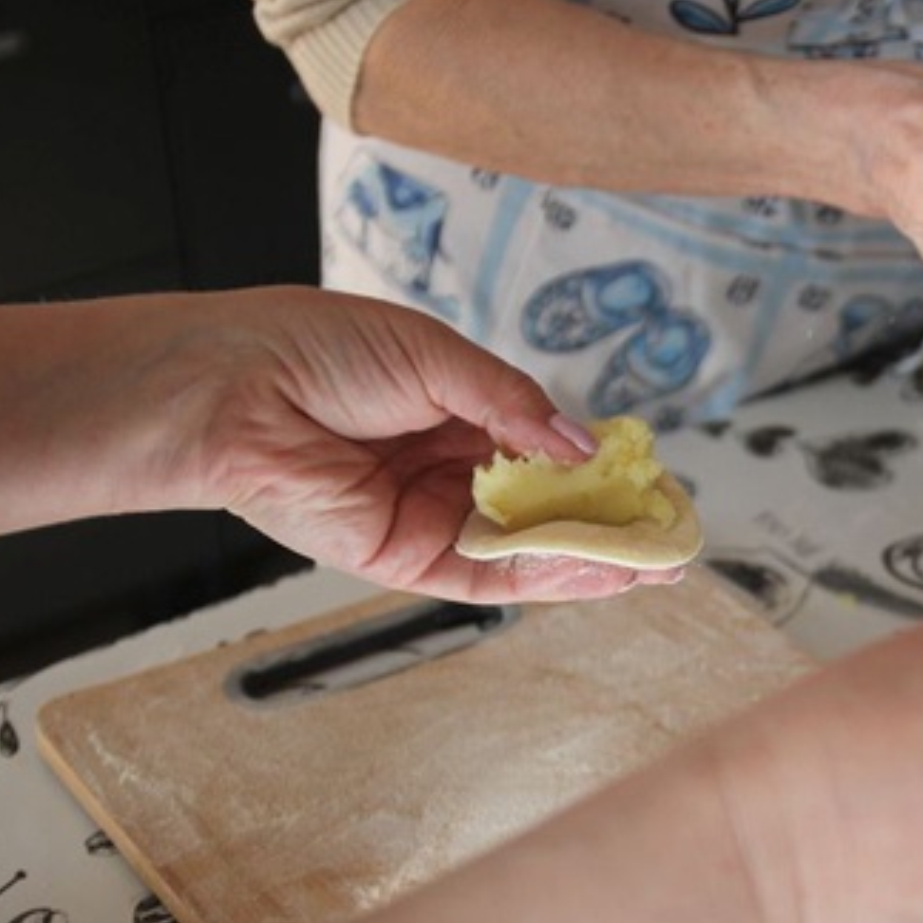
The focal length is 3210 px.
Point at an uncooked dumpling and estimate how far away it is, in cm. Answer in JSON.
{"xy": [585, 505], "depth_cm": 96.7}
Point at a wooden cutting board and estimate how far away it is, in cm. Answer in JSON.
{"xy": [431, 793], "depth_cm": 97.9}
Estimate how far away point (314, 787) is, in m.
0.98
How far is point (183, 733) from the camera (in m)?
1.00
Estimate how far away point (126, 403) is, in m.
0.91
